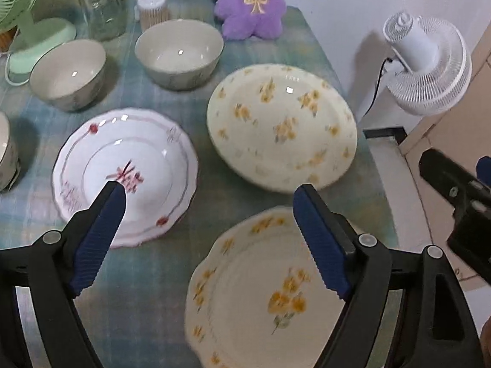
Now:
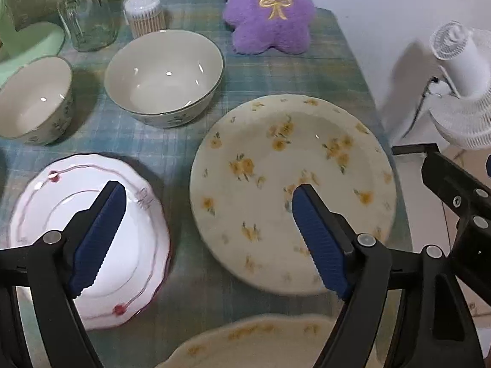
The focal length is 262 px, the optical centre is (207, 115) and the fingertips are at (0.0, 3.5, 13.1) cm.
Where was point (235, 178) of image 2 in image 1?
[237, 119]
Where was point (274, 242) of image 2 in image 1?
[272, 161]
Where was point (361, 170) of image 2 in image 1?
[327, 112]
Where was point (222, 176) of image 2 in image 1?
[229, 116]
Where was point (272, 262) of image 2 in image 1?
[274, 170]
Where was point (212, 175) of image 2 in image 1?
[222, 115]
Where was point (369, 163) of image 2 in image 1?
[333, 106]
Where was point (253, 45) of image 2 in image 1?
[239, 33]
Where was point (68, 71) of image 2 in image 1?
[101, 48]
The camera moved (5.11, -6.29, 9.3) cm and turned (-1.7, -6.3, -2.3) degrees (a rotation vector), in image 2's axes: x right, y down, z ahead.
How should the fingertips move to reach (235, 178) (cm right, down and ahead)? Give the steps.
Same point in image 1: (237, 119)
Lens distortion: small
With the camera's turn undone = (237, 119) rotated by (1.7, 6.3, 2.3) degrees = (267, 113)
Parallax in y = 113 - 178 = -65 px
Pixels from centre = 113 - 115 = -2 px
Depth = (focal length · move down - pixels from centre · move ahead) / parallax = (262 · (-6.29) - (-2) · 9.3) / (-65) = (-1647.98 - (-18.6)) / (-65) = -1629.38 / (-65) = 25.1 cm
Right of the camera ≈ 2.7 cm
Down from the camera ≈ 6.2 cm
From the fingertips = (right, down, depth) - fingertips = (2.7, 6.2, 25.1) - (0.0, 3.5, 13.1) = (2.7, 2.7, 12.0) cm
Between the fingers? no
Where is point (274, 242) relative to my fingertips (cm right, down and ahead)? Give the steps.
Same point in image 1: (272, 161)
Lens distortion: too large to triangulate
Depth ≈ 21.5 cm
Right of the camera ≈ 6.2 cm
Down from the camera ≈ 11.7 cm
From the fingertips = (right, down, depth) - fingertips = (6.2, 11.7, 21.5) - (0.0, 3.5, 13.1) = (6.2, 8.2, 8.4) cm
Between the fingers? no
